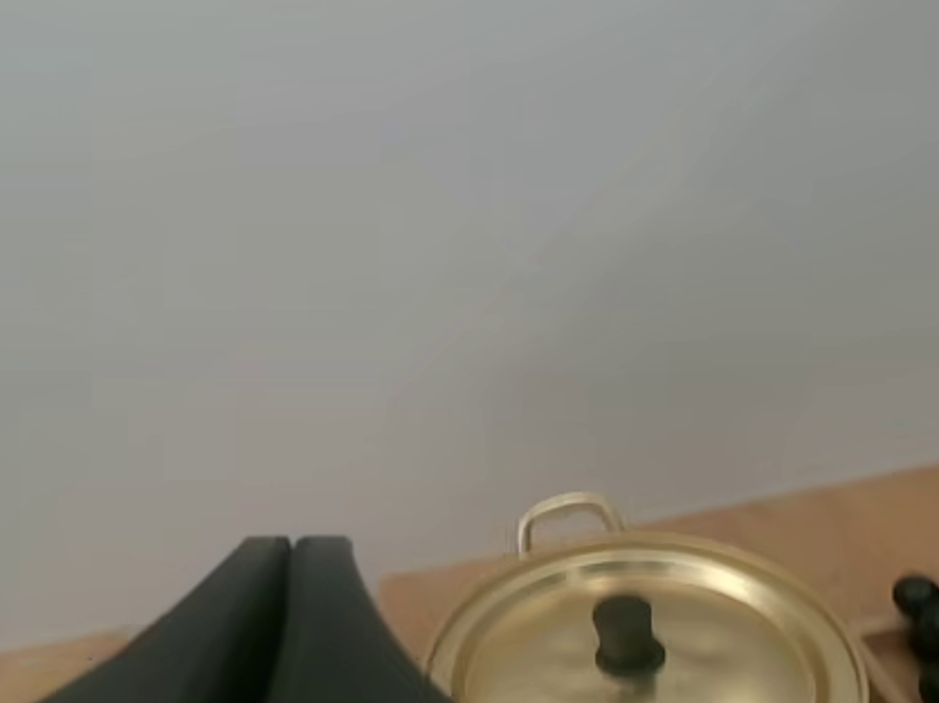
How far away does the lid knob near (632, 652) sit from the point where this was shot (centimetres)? Roughly 33.7 centimetres.
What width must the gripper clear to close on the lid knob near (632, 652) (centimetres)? The lid knob near (632, 652): about 2.0 centimetres.
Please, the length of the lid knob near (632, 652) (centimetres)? It comes to about 3.2 centimetres.
